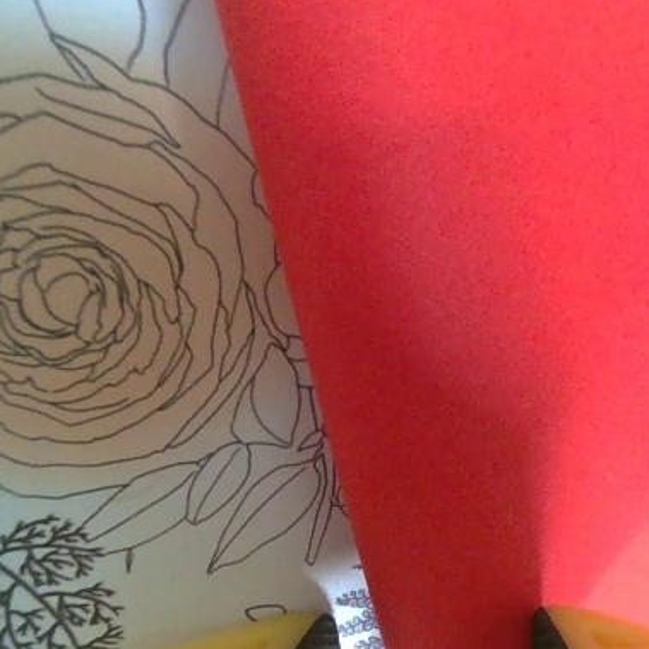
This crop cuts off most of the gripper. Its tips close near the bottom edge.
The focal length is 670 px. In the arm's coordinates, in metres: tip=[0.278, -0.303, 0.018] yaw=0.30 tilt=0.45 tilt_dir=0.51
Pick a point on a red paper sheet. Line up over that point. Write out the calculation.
Red paper sheet: pixel (560, 201)
Spot straight below the gripper: (421, 624)
Offset right in the picture ≈ 0.020 m
Offset up in the picture ≈ 0.058 m
Picture right, in the arm's axes = (cos(yaw), sin(yaw)) = (cos(0.30), sin(0.30)) = (0.955, 0.296)
Picture up, in the arm's axes = (-sin(yaw), cos(yaw)) = (-0.296, 0.955)
Move = offset right × picture right + offset up × picture up = 0.020 × (0.955, 0.296) + 0.058 × (-0.296, 0.955) = (0.002, 0.061) m
New position = tip + move = (0.278, -0.303) + (0.002, 0.061) = (0.280, -0.242) m
Distance to move = √(0.002² + 0.061²) = 0.061 m
Already lined up (within 0.02 m)? 0.061 ≥ 0.02, so no
